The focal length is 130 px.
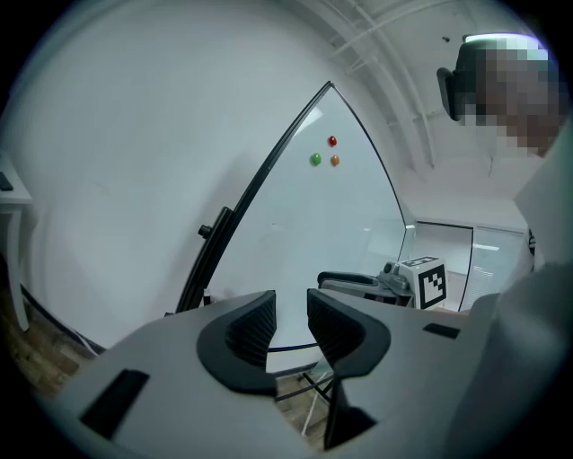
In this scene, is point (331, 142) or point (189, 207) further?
point (331, 142)

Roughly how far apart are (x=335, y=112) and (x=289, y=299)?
1.971ft

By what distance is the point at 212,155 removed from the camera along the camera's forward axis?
211mm

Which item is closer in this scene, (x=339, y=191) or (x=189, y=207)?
(x=189, y=207)

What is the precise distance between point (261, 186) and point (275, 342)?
43.1cm

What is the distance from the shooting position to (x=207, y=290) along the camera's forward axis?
0.619 ft

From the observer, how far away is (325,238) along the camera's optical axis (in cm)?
38.1

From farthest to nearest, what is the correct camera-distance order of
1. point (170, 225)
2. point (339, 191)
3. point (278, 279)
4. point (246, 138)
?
point (339, 191) > point (278, 279) > point (246, 138) > point (170, 225)

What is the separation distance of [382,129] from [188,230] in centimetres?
239.4

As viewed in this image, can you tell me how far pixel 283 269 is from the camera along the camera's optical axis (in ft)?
1.037

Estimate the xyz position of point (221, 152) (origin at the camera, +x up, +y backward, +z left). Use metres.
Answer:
(0.143, -0.217, 0.122)

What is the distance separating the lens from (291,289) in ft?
1.110

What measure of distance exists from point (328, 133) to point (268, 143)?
0.694 ft

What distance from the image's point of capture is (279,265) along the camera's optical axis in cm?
31.0

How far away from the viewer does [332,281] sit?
0.173 meters

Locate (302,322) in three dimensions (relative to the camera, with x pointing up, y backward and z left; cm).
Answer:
(-29.4, -38.0, -4.9)

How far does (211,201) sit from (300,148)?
238 mm

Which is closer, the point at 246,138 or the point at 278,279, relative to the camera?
the point at 246,138

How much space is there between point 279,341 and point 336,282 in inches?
13.14

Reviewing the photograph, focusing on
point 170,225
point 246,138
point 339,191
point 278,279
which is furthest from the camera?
point 339,191

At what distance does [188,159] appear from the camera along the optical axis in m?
0.190

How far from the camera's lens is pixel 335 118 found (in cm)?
35.4

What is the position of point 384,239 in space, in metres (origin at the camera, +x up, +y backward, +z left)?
(-0.057, -0.649, -0.543)
